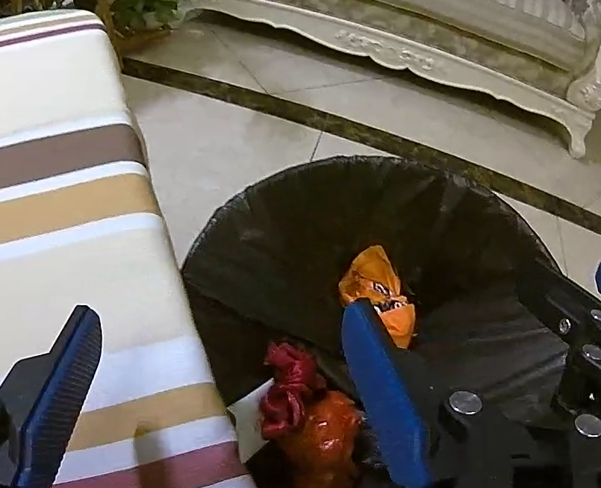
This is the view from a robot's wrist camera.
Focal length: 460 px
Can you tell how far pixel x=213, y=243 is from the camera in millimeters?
~272 millimeters
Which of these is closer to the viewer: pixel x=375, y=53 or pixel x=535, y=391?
Pixel x=535, y=391
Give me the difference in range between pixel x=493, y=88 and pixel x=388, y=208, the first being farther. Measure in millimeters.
~1047 millimeters
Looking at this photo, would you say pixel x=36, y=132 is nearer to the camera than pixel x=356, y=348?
No
